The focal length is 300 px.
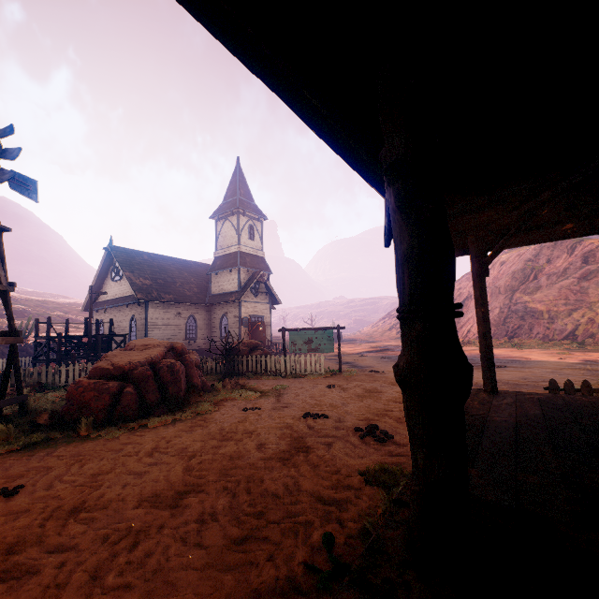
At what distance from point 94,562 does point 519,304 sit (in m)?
39.3

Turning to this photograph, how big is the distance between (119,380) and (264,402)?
3.98 metres

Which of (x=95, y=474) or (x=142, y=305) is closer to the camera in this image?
(x=95, y=474)

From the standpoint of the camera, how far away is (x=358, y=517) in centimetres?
336

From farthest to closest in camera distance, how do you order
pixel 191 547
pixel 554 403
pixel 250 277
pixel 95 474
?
pixel 250 277 → pixel 95 474 → pixel 554 403 → pixel 191 547

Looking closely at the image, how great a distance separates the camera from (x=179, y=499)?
3.88m

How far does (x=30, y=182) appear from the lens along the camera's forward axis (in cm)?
988

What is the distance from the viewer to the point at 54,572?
2.72 m

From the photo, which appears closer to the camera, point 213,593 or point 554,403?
point 213,593

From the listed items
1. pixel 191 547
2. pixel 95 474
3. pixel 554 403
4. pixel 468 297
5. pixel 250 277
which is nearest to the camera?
pixel 191 547

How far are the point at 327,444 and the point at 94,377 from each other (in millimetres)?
6031

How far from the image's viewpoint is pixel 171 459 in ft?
16.8

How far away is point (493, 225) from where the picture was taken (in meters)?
4.70

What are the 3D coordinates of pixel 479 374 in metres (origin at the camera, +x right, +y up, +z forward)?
(7.49, -3.13, 12.45)

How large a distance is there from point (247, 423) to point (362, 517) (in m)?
4.19

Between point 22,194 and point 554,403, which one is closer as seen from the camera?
point 554,403

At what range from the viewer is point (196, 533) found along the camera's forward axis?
319 centimetres

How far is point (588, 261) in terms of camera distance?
29.2 meters

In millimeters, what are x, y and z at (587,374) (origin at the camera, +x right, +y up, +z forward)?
(11028, -2887, 11477)

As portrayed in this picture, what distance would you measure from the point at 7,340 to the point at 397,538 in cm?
1058

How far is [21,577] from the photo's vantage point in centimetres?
271

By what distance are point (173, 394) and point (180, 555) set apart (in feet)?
19.3

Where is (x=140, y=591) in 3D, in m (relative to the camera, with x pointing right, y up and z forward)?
(-1.32, -2.43, 2.48)
